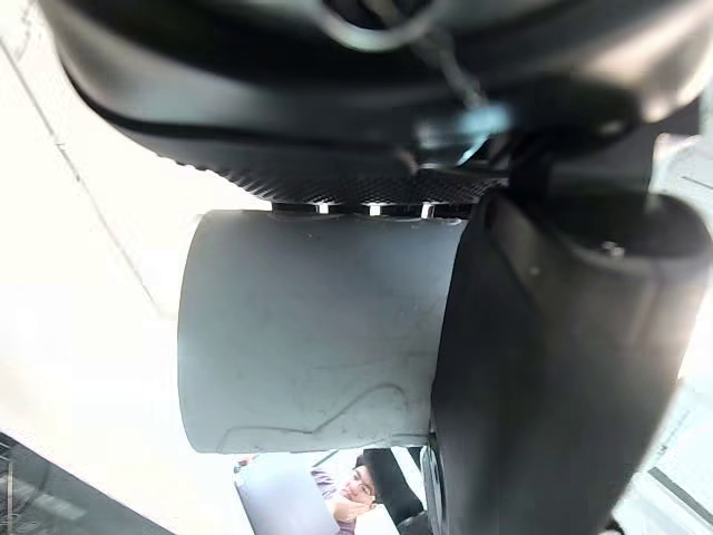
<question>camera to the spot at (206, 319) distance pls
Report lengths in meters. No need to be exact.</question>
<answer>0.07</answer>
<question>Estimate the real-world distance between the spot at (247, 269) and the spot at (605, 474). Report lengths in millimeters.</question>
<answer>71</answer>
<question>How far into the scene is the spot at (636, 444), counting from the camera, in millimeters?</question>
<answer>44</answer>
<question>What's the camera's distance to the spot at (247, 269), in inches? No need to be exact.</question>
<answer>3</answer>
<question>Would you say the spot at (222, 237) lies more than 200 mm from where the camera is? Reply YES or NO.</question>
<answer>NO</answer>
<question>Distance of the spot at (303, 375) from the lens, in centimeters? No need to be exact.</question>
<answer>7</answer>
